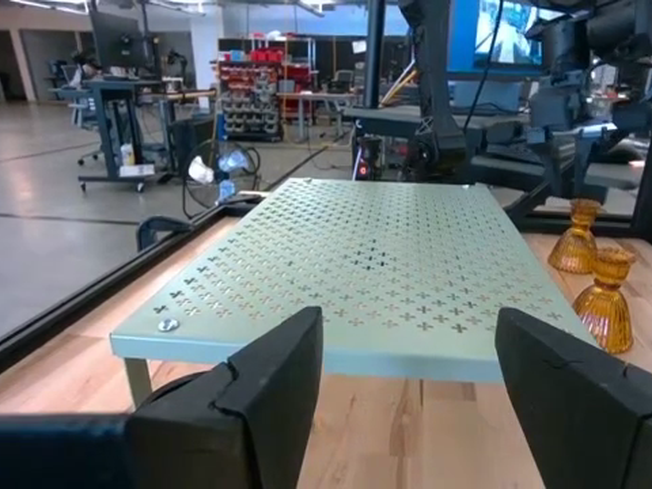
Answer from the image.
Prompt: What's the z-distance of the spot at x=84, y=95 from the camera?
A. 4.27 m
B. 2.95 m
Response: B. 2.95 m

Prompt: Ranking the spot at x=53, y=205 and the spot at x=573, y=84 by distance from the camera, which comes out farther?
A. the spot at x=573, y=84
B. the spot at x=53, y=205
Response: B. the spot at x=53, y=205

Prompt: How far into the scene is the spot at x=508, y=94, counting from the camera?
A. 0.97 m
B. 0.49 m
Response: A. 0.97 m

